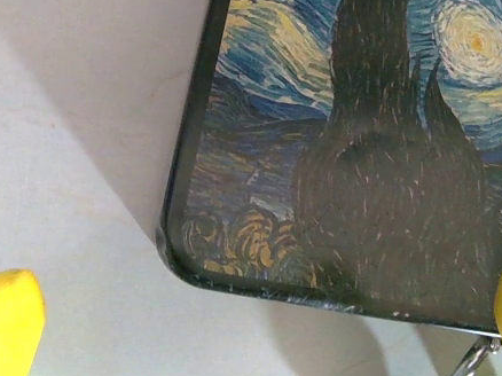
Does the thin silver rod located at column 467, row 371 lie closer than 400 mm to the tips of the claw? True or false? true
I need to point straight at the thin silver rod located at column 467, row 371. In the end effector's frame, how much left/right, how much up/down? right 92 mm, then down 118 mm
